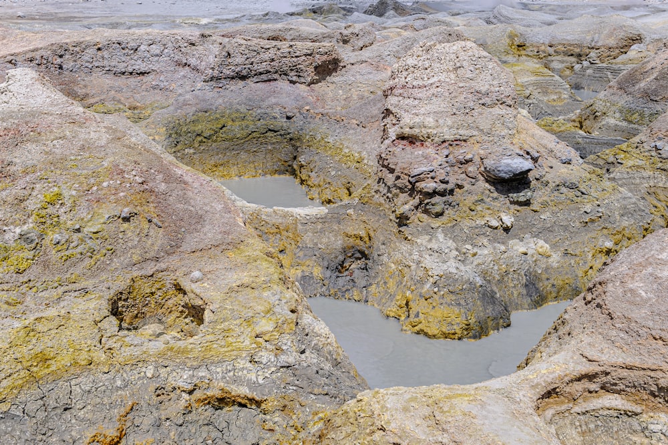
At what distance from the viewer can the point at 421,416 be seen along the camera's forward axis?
2.73 metres

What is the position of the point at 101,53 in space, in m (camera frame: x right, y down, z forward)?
(-3.77, -2.74, 8.95)

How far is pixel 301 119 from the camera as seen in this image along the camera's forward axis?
331 inches

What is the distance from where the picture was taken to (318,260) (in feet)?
18.9

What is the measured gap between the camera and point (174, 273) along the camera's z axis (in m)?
3.64

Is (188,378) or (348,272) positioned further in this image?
(348,272)

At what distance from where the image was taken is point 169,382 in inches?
116

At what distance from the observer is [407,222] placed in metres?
5.70

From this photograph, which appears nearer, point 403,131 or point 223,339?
point 223,339

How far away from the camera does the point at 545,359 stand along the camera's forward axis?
3277 mm

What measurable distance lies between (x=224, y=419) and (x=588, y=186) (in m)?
4.83

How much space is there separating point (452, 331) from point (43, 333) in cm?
323

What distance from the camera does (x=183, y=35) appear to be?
9.24m

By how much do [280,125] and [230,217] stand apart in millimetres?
4525

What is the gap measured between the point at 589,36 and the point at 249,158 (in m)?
13.5

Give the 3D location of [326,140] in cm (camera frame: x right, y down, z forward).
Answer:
(-10, -118, 796)

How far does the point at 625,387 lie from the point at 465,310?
1975mm

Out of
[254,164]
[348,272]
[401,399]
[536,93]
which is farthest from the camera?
[536,93]

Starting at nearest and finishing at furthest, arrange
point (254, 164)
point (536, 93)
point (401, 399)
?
point (401, 399) < point (254, 164) < point (536, 93)

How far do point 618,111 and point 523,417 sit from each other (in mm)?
8722

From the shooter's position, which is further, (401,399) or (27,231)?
(27,231)

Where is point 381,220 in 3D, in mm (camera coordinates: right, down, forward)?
(512, -25, 5922)

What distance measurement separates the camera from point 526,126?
6.53 m
